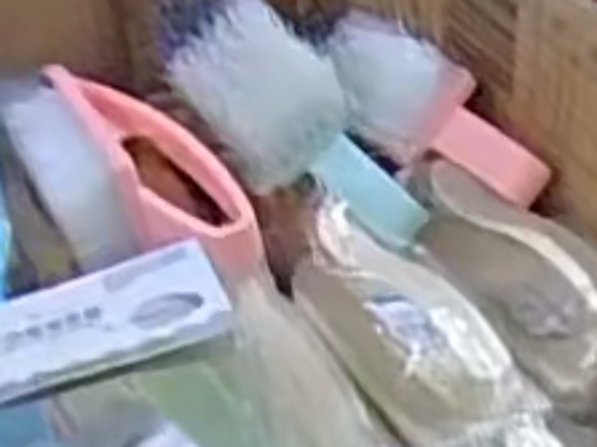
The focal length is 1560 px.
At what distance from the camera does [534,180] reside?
2.232 feet

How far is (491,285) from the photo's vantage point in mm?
659

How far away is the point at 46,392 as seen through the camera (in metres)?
0.496

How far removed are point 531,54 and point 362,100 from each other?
81mm

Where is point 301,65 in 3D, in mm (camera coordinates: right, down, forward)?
(1, -71, 704)

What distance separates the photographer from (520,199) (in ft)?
2.238

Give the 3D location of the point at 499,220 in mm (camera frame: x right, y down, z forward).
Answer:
(86, -1, 666)

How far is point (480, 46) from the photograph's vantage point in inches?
27.87

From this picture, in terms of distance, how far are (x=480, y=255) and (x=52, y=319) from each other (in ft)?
0.706

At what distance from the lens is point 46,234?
2.200 feet

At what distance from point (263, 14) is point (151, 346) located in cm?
24.0

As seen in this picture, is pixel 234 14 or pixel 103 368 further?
pixel 234 14

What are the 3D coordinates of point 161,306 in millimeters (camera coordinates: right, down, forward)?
(-45, 27, 517)

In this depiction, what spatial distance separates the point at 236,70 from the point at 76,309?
211 mm

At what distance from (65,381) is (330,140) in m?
0.231

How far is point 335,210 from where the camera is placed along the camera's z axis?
66.0 centimetres

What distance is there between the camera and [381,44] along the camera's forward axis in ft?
2.375

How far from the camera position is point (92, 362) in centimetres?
50.2
